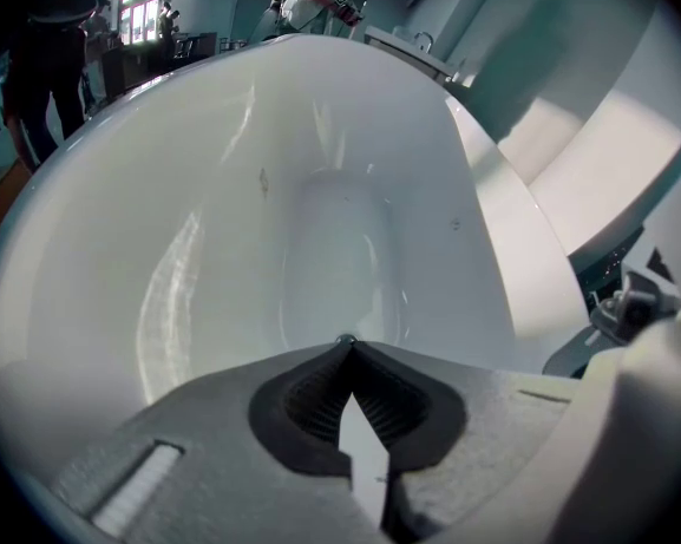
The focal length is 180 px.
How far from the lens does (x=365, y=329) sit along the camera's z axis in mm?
471

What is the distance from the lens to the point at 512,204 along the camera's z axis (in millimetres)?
355

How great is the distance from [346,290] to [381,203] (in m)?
0.41

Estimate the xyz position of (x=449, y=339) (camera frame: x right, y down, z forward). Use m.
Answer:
(0.280, 0.181, 0.407)

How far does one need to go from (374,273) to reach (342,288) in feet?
0.39

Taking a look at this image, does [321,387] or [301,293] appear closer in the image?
[321,387]

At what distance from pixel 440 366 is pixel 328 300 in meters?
0.42

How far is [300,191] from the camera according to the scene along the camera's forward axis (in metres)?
0.60

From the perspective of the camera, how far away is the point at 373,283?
536mm

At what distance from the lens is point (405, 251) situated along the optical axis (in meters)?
0.57

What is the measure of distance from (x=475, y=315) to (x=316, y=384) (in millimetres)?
454

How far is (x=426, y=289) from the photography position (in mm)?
491

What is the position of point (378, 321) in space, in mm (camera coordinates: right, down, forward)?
(105, 141, 489)

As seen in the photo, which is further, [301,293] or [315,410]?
[301,293]

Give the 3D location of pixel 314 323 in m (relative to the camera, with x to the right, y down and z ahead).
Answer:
(-0.066, 0.132, 0.446)

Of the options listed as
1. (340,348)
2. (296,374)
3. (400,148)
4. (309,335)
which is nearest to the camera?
(296,374)

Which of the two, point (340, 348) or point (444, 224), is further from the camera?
point (444, 224)

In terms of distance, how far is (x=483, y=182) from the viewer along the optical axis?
0.38 meters

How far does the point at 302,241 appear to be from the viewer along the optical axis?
0.54 metres

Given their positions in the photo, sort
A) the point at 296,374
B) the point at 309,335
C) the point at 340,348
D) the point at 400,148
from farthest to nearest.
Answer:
the point at 400,148, the point at 309,335, the point at 340,348, the point at 296,374

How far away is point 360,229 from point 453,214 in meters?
0.31

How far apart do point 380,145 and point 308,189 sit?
325mm

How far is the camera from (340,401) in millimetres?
99
